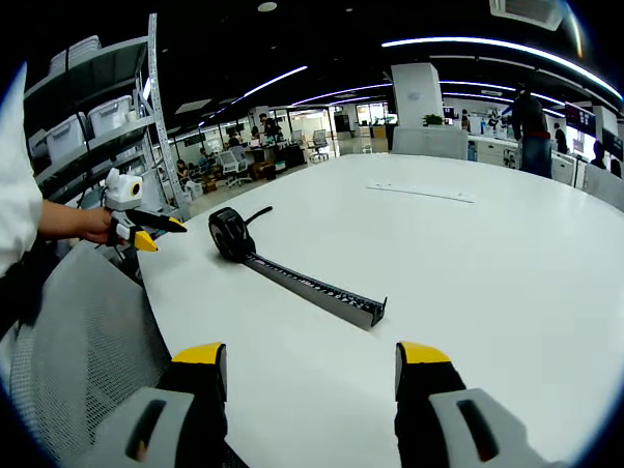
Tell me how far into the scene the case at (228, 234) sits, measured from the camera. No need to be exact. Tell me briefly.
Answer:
It's 335 millimeters away.
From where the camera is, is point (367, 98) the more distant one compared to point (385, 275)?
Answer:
Yep
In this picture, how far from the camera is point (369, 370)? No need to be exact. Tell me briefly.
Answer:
155 millimeters or so.
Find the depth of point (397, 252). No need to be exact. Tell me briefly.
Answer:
Around 301 millimeters.
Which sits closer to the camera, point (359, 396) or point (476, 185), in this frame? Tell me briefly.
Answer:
Point (359, 396) sits closer.
